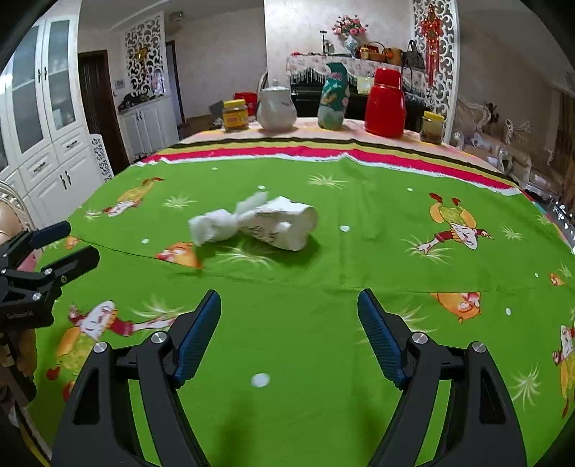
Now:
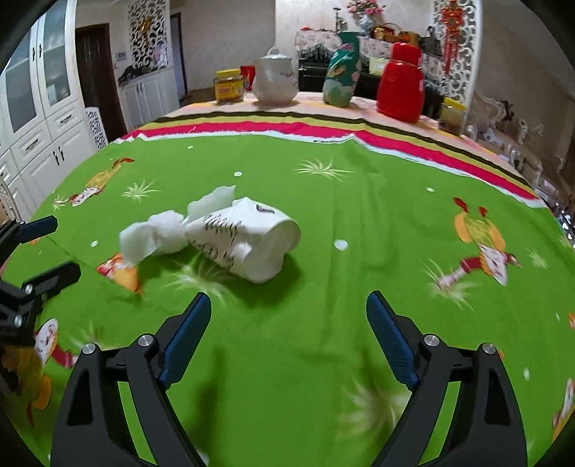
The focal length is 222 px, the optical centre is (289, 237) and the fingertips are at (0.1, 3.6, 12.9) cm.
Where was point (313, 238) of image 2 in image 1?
[325, 226]
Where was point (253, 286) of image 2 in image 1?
[290, 253]
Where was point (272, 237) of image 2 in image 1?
[302, 219]
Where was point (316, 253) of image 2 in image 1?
[328, 234]
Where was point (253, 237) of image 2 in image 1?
[291, 218]
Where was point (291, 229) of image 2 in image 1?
[313, 214]
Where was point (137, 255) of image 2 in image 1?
[201, 239]
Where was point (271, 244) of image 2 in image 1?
[301, 225]
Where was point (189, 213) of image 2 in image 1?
[237, 210]
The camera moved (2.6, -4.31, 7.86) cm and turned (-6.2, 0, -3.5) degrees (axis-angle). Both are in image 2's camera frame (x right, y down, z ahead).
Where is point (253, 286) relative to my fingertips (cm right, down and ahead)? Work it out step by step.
Match in image 1: (290, 253)
Lens distortion: small
Without the rotation = (290, 253) rotated by (6.2, 0, 3.5) degrees = (290, 229)
Shift in y = 229 - 286 = -57 px
Pixels from centre = 229 - 237 = -8 px
Depth = (focal length * move down - pixels from centre * move ahead) / shift = (222 * (-4.31) - (-8) * 7.86) / (-57) = (-956.82 - (-62.88)) / (-57) = -893.94 / (-57) = 15.7 cm
Right of the camera = (x - centre x) * depth / focal length = (253 - 289) * 15.7 / 222 = -2.5 cm
Down from the camera = (y - centre y) * depth / focal length = (286 - 237) * 15.7 / 222 = 3.5 cm
From the fingertips = (right, down, depth) - fingertips = (-2.5, 3.5, 15.7) - (0.1, 3.6, 12.9) = (-2.6, -0.1, 2.8) cm
Between the fingers? no
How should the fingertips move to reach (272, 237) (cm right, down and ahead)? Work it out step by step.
Match in image 1: (302, 219)
Lens distortion: small
Without the rotation = (302, 219) rotated by (6.2, 0, 3.5) degrees = (304, 195)
Shift in y = 195 - 237 = -42 px
Pixels from centre = 195 - 237 = -42 px
Depth = (focal length * move down - pixels from centre * move ahead) / shift = (222 * (-4.31) - (-42) * 7.86) / (-42) = (-956.82 - (-330.12)) / (-42) = -626.7 / (-42) = 14.9 cm
Right of the camera = (x - centre x) * depth / focal length = (272 - 289) * 14.9 / 222 = -1.1 cm
Down from the camera = (y - centre y) * depth / focal length = (237 - 237) * 14.9 / 222 = 0.0 cm
From the fingertips = (right, down, depth) - fingertips = (-1.1, 0.0, 14.9) - (0.1, 3.6, 12.9) = (-1.2, -3.6, 2.0) cm
Between the fingers? no
